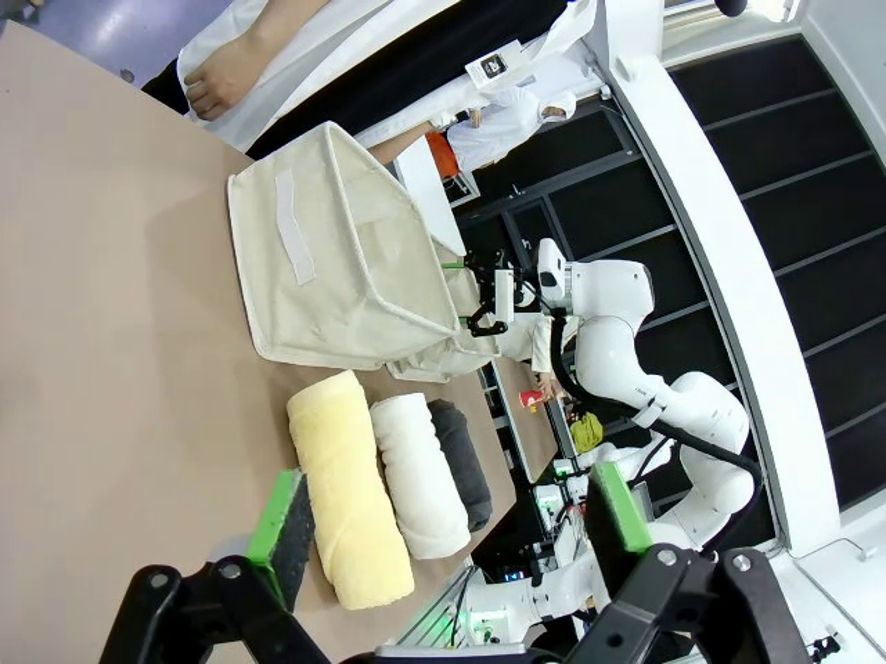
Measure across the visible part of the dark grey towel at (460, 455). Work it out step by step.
True size: about 20.5 cm
Edge pixels: (442, 400), (483, 525)
Size in the image = sqrt((483 - 442)^2 + (525 - 400)^2) = 132 px
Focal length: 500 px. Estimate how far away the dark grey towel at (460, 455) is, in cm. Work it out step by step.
Distance = focal length * true size / size in the image = 500 * 20.5 / 132 = 77.7 cm
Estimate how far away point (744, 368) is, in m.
3.828
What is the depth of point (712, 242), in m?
3.990
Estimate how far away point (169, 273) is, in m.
0.384
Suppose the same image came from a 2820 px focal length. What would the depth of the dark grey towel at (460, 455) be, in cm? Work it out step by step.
Distance = focal length * true size / size in the image = 2820 * 20.5 / 132 = 438.0 cm
